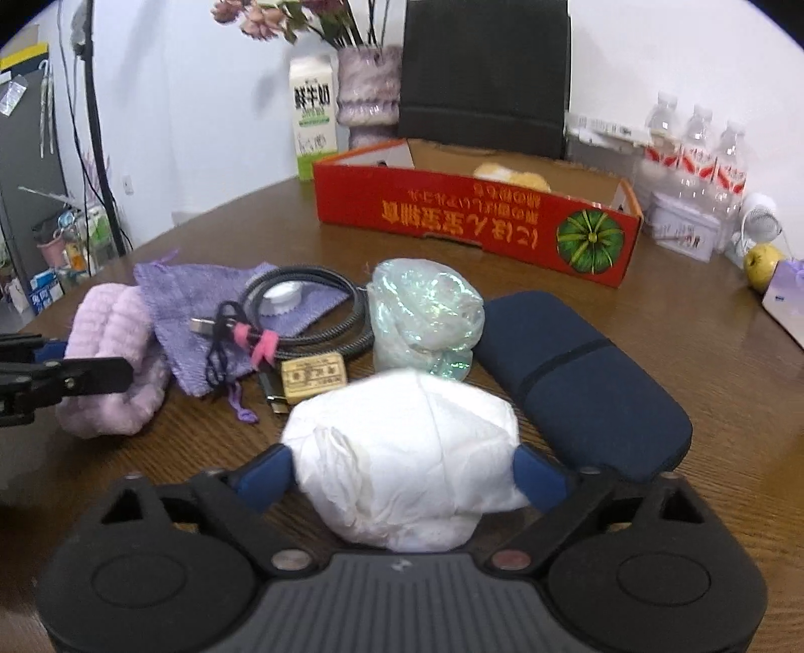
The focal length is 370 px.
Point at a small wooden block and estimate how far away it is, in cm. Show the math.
Position in the image: (308, 377)
Edge pixels: (283, 384), (346, 371)
Span in the image = sqrt((346 - 283)^2 + (384 - 371)^2) = 64 px
Real span: about 3.2 cm
Depth = focal length * real span / span in the image = 370 * 3.2 / 64 = 18.5 cm
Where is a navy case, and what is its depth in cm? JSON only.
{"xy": [596, 407], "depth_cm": 14.9}
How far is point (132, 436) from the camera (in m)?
0.16
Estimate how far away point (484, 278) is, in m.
0.29
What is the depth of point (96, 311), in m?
0.15
